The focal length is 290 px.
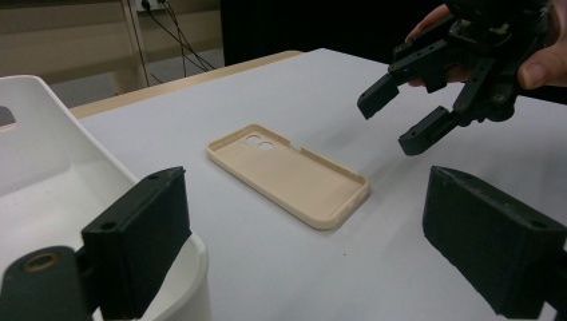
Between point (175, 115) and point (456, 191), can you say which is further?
point (175, 115)

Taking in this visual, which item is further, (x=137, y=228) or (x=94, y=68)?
(x=94, y=68)

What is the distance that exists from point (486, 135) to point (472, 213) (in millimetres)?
392

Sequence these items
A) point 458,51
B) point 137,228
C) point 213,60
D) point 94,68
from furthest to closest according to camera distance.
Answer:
point 213,60
point 94,68
point 458,51
point 137,228

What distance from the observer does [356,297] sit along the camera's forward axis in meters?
0.20

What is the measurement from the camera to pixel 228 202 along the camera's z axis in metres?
0.27

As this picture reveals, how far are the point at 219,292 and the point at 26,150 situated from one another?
23.0 centimetres

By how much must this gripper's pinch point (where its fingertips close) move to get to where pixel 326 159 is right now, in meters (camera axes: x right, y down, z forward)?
(0.038, -0.009, 0.203)

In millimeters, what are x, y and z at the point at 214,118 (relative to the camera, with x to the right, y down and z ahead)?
(-94, -59, 400)

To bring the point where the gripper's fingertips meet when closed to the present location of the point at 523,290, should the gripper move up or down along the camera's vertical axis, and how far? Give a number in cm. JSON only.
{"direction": "down", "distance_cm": 2.2}

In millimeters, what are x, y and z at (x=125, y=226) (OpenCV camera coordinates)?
(-34, 14, 62)

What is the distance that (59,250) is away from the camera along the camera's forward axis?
62 millimetres

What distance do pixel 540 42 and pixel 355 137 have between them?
201mm

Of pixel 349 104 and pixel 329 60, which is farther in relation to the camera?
pixel 329 60

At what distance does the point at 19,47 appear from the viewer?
4.137 ft

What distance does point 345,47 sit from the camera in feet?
4.21

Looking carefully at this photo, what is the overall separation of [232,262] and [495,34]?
25.9cm

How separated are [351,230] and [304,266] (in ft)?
0.18

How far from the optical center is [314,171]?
1.017ft

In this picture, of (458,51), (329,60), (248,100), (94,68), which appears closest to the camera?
(458,51)

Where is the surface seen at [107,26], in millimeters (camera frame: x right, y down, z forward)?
(-872, -670, 1429)

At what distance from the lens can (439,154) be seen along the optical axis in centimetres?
34.9

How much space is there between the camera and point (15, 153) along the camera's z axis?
0.858ft

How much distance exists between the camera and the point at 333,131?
15.09 inches

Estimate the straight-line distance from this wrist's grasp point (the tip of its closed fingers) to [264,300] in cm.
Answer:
11.6

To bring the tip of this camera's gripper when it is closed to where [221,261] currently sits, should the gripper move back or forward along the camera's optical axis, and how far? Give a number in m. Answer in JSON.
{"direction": "forward", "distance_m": 0.100}

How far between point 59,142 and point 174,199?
0.27 meters
